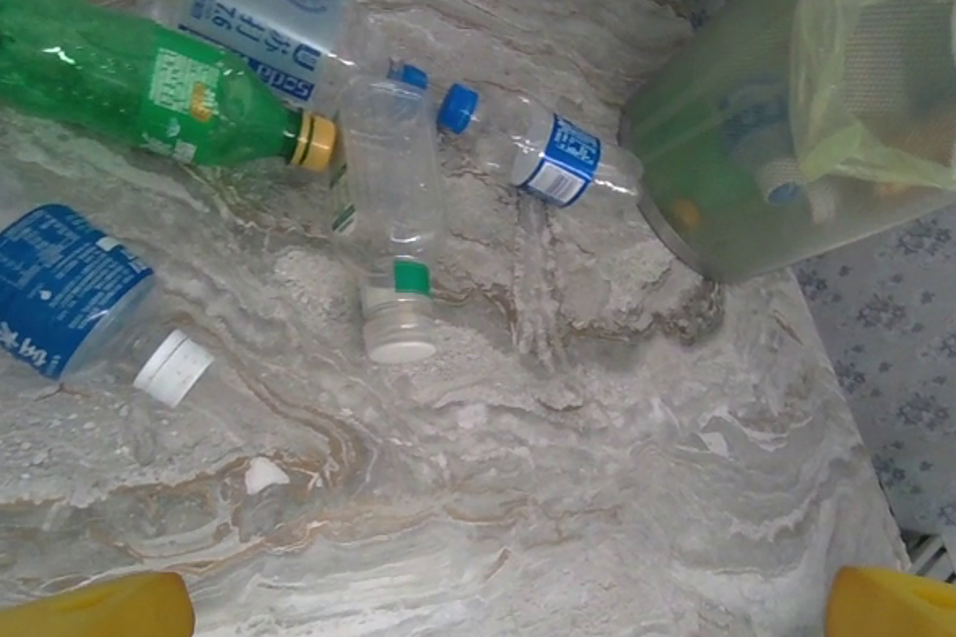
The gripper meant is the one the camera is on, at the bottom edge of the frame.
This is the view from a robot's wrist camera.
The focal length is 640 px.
Input: The green bottle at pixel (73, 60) or the blue cap at pixel (458, 109) — which is the hand nearer to?
Output: the green bottle
Input: How far apart are the jaw tips and the blue-printed label at pixel (52, 274), in inches?
Output: 9.4 in
